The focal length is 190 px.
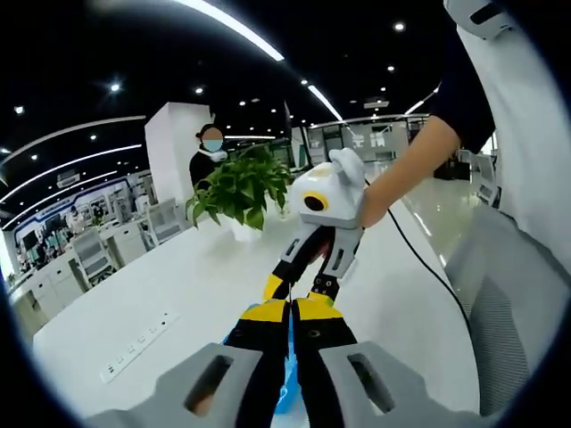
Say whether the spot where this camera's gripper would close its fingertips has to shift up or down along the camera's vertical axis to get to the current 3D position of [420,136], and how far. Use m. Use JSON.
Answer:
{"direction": "up", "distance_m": 0.178}

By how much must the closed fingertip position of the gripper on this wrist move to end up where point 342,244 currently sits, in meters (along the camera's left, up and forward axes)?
(-0.055, 0.025, 0.086)

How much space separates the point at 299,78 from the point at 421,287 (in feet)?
13.703

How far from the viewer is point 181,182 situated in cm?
278.0

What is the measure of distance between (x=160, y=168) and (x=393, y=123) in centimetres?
622.4

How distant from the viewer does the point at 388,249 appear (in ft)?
1.484

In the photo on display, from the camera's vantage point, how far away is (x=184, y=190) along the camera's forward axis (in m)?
2.818

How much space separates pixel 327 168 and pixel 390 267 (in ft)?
1.035

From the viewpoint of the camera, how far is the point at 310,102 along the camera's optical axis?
4464mm

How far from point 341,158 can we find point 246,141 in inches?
221.04

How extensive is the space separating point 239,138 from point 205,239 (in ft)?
16.332

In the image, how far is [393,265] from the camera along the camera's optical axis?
382mm

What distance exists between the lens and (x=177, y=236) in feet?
3.060

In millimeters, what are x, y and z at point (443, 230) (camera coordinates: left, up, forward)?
(-2063, -208, 1892)

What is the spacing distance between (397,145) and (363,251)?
581.7cm

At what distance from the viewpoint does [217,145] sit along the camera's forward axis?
1366 millimetres

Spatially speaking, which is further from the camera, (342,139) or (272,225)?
(342,139)

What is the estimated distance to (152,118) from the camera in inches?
101.89

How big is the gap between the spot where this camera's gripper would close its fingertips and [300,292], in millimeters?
282

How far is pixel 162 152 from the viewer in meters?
2.709

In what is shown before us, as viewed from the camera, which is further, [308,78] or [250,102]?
[250,102]

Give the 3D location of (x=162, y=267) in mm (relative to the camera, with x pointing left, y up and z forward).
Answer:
(490, -202, 590)

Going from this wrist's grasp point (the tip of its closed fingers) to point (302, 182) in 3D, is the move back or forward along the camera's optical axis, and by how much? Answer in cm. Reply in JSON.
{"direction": "forward", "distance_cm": 8.0}

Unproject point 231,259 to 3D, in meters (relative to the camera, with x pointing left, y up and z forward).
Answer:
(0.190, -0.144, 0.585)

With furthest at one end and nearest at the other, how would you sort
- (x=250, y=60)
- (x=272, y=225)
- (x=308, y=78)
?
(x=308, y=78) → (x=250, y=60) → (x=272, y=225)

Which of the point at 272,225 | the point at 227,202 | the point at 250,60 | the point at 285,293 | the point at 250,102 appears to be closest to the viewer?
the point at 285,293

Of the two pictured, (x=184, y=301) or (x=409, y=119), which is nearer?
(x=184, y=301)
